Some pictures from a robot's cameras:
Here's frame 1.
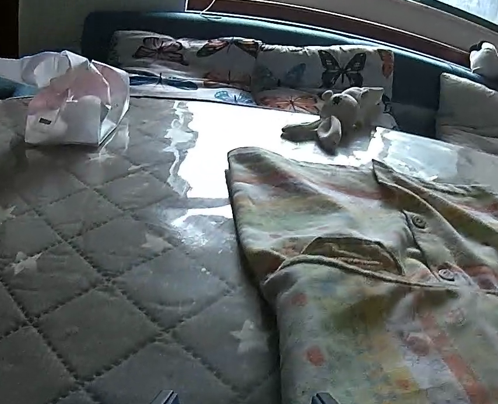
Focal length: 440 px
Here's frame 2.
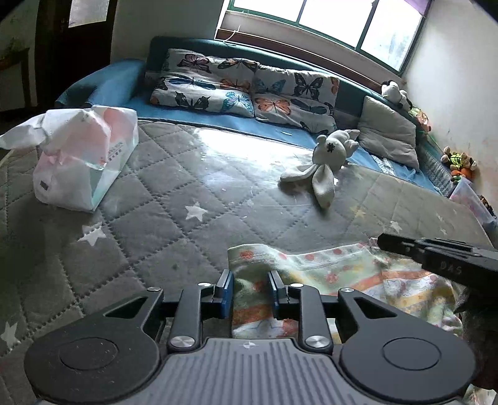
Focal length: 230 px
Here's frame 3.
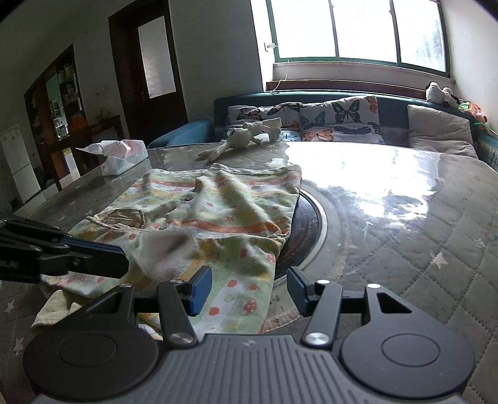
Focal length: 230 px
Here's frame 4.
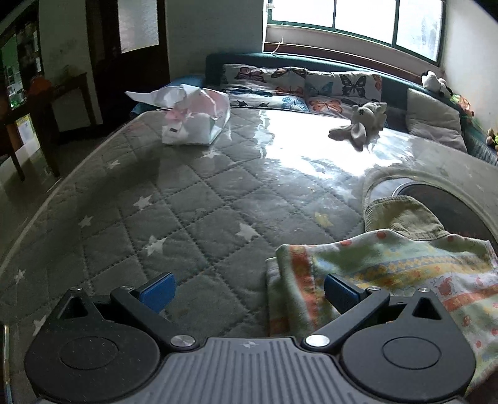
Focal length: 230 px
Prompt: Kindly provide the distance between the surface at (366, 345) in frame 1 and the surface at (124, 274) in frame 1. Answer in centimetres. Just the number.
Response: 14.6

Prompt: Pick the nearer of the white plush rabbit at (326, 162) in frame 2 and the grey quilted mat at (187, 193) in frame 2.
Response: grey quilted mat

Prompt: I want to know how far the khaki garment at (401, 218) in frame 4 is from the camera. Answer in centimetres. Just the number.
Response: 21.8

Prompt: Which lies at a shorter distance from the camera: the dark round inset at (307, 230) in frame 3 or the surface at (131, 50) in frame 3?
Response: dark round inset at (307, 230) in frame 3

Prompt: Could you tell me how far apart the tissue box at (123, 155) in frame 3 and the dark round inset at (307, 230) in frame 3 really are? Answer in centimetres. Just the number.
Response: 51.7

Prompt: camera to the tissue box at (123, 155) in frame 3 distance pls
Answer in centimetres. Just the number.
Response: 53.3

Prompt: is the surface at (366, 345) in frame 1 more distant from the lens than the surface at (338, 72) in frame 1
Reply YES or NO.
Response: NO

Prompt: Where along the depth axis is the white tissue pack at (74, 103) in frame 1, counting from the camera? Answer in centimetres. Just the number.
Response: 39.8

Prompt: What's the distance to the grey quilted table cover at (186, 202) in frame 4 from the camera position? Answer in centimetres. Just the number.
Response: 24.6

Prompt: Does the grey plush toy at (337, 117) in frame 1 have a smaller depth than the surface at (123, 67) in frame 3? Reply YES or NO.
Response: YES

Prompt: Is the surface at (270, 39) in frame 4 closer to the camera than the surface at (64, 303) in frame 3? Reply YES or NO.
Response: NO

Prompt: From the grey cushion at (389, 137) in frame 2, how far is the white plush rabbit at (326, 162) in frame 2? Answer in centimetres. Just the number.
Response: 165.0

